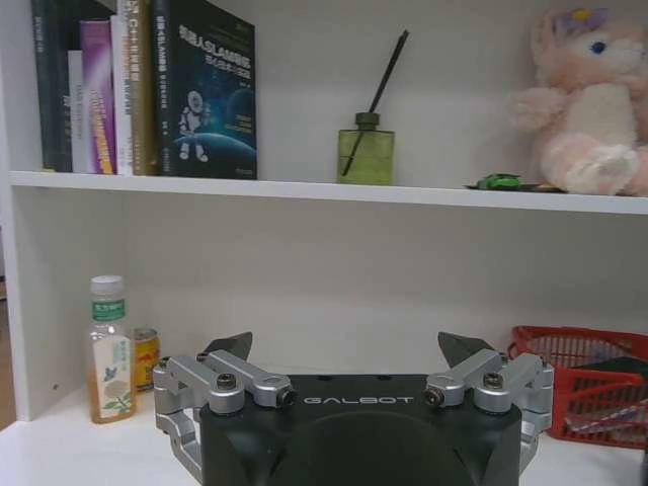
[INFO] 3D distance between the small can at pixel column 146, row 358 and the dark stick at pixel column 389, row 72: 58 centimetres
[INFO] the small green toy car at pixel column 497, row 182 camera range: 50 centimetres
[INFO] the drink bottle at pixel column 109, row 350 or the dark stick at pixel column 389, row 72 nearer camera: the drink bottle
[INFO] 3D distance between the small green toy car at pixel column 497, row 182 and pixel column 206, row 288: 51 centimetres
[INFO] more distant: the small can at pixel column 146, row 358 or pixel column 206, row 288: pixel column 206, row 288
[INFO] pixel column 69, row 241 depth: 58 centimetres
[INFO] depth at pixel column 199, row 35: 54 centimetres
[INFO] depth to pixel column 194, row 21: 53 centimetres
